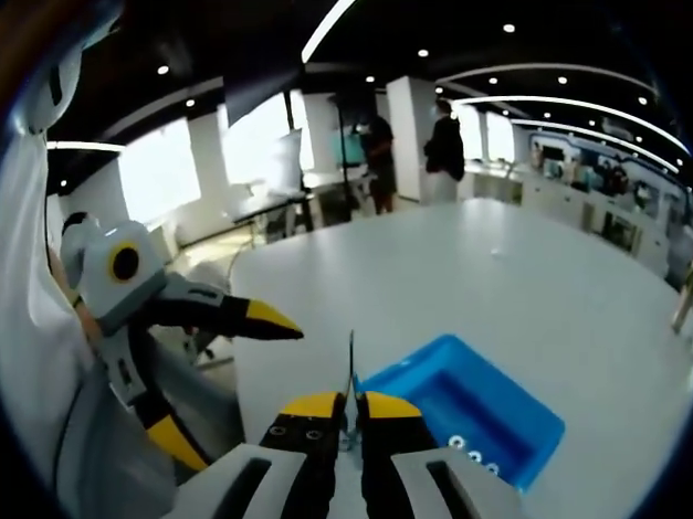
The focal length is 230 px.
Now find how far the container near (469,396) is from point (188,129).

457.8 cm

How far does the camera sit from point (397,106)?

328.8 cm

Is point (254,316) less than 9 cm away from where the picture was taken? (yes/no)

no

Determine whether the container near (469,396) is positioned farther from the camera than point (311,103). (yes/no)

no

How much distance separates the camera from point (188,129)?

288.2 cm

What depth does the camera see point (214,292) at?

17.1 cm

